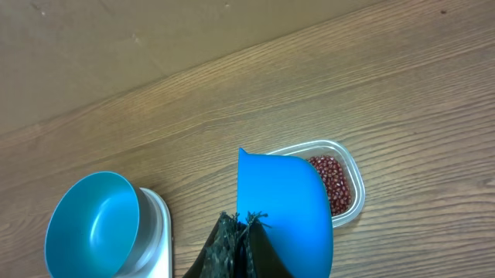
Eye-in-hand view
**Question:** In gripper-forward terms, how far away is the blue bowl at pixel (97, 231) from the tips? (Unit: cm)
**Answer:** 25.3 centimetres.

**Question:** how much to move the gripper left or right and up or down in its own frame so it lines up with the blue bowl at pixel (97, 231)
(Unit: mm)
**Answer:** Left 260 millimetres / down 257 millimetres.

